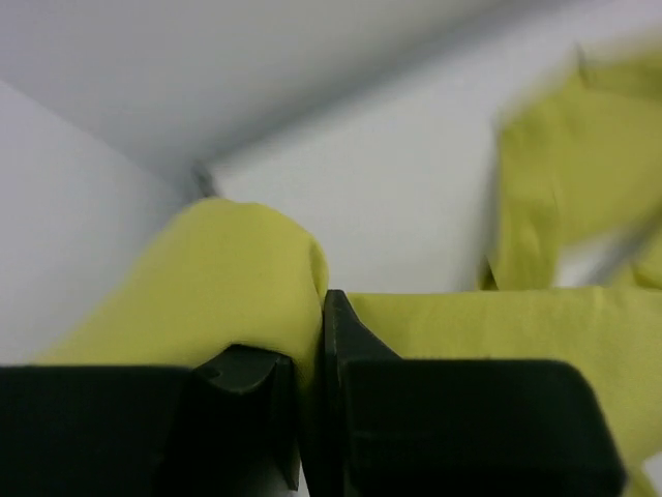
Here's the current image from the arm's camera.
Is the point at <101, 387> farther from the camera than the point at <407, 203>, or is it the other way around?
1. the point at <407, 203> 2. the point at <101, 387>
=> 1
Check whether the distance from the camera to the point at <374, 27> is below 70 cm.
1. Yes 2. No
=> 1
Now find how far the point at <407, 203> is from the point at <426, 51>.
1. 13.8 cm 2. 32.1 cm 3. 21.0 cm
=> 3
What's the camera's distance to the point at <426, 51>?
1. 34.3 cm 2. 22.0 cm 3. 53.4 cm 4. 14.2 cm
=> 3
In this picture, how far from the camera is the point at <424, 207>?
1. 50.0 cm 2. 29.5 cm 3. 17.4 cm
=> 1
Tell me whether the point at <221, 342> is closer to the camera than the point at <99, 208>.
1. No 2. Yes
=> 2
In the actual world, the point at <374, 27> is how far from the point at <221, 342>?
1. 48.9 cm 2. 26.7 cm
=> 1
